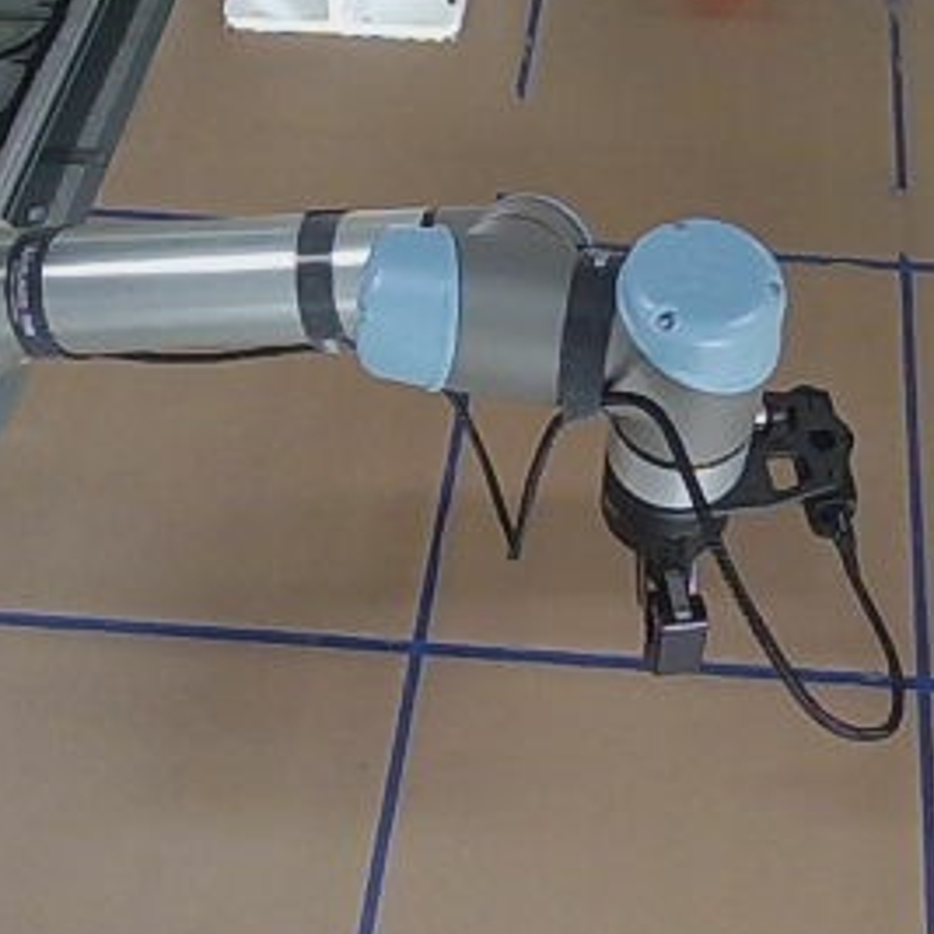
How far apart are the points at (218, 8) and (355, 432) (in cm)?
57.5
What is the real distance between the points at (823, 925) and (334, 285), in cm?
57.4
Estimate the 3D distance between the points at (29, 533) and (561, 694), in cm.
46.9
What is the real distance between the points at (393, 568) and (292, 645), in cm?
9.7
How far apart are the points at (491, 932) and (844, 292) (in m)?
0.621
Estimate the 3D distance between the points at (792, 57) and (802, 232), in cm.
23.8
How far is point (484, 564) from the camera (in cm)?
106.3
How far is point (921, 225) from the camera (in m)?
1.265
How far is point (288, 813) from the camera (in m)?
0.953
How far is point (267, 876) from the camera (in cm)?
92.8
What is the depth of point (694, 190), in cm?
129.5
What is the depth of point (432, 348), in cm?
58.5
